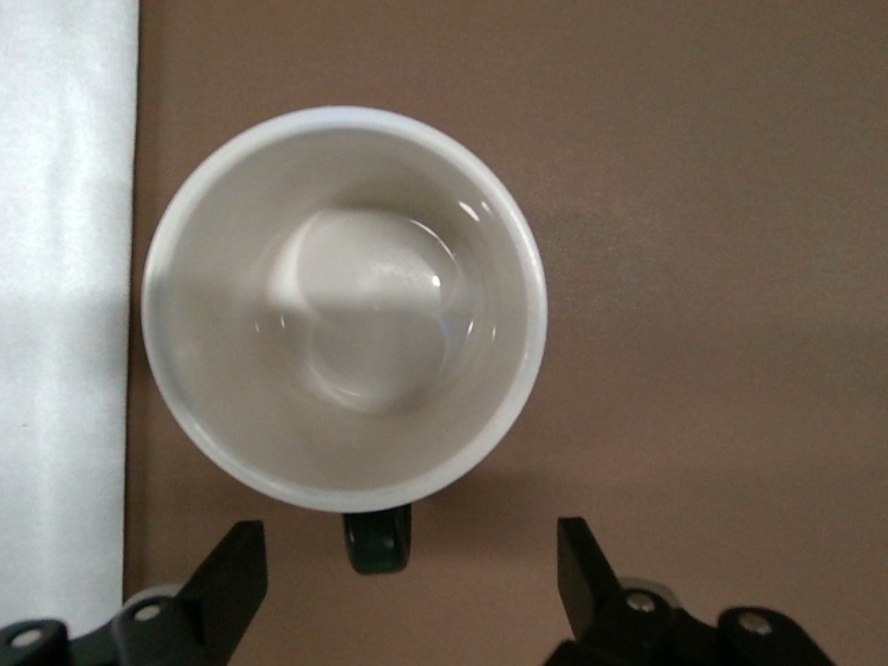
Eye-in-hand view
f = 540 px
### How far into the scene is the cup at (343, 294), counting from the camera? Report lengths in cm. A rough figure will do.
21 cm from the camera.

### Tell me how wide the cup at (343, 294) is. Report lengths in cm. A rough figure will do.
roughly 10 cm

